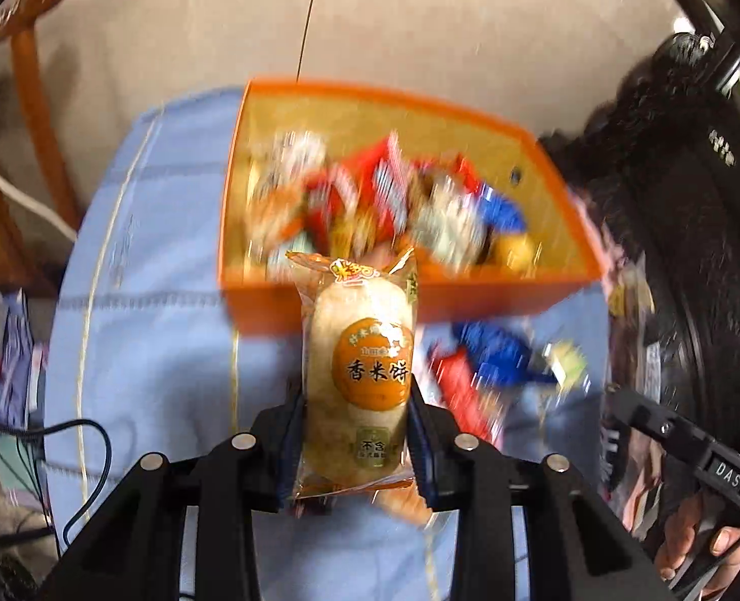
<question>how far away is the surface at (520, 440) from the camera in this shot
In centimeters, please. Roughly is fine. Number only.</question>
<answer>28</answer>
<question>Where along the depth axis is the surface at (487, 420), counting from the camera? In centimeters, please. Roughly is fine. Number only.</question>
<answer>25</answer>
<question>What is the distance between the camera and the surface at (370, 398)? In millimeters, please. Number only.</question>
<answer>92</answer>
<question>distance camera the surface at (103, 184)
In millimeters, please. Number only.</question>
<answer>256</answer>
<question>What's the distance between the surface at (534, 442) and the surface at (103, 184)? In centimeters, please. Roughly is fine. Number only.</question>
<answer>59</answer>
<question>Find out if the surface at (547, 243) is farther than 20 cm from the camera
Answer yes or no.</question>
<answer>yes</answer>
